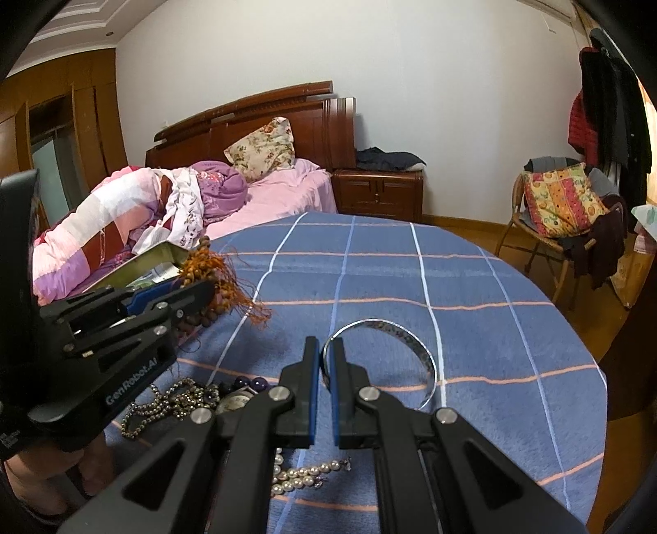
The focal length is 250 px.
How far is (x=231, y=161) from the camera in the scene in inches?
58.89

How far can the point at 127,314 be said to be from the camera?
130 mm

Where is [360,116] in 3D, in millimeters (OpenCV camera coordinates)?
(276, -1124, 1452)

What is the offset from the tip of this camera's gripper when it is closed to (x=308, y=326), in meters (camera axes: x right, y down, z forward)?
(-0.012, 0.006, 0.099)

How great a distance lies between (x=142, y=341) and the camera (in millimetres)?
92

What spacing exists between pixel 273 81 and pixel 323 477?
81.75 inches

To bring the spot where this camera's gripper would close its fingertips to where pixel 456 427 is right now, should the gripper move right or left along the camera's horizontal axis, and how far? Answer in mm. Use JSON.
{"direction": "right", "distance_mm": 39}

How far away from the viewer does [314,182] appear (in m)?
1.270

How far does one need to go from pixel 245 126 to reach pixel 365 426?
188.5 cm

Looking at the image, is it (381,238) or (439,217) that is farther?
(439,217)

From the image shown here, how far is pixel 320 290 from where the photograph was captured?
0.878 feet

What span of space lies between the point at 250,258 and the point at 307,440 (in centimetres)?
29.2

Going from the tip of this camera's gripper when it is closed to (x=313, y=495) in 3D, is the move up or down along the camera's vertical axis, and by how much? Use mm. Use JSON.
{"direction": "down", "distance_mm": 91}

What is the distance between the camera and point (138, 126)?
1.839 m

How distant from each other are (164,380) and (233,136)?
1.820 m

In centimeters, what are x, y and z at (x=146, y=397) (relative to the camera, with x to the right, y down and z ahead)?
(-15.4, 10.4, 16.7)

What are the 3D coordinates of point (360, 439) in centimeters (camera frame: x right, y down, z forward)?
(1.2, 4.8, 6.4)

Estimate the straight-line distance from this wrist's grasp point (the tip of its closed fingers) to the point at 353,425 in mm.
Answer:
63

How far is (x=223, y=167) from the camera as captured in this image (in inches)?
40.83

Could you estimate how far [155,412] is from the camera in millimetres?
155

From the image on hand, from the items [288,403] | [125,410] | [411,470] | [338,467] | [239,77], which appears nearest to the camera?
[411,470]

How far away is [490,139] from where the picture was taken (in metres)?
1.233

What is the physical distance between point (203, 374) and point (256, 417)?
15.7 cm

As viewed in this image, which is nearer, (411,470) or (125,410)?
(411,470)

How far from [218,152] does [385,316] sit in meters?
1.876

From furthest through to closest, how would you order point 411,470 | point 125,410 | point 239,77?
1. point 239,77
2. point 125,410
3. point 411,470

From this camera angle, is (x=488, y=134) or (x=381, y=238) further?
(x=488, y=134)
